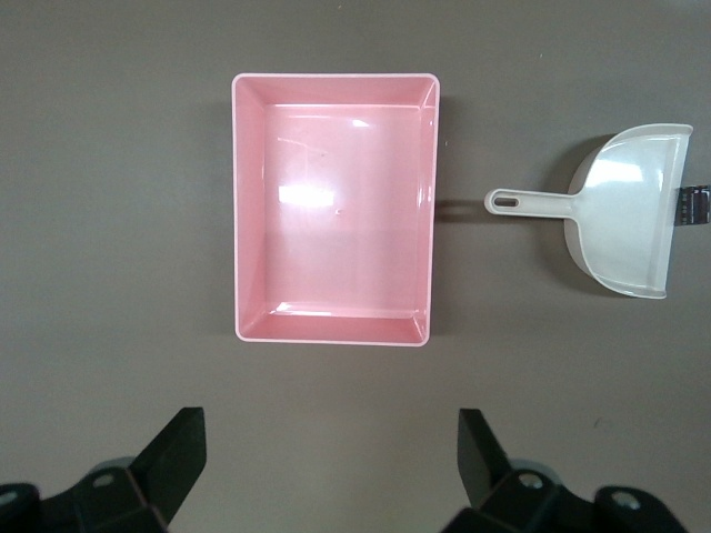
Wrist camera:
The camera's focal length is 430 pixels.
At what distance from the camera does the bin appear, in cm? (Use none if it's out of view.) about 61.4 centimeters
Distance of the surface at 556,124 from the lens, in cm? about 58.9 centimeters
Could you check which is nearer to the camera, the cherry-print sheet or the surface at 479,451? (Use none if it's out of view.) none
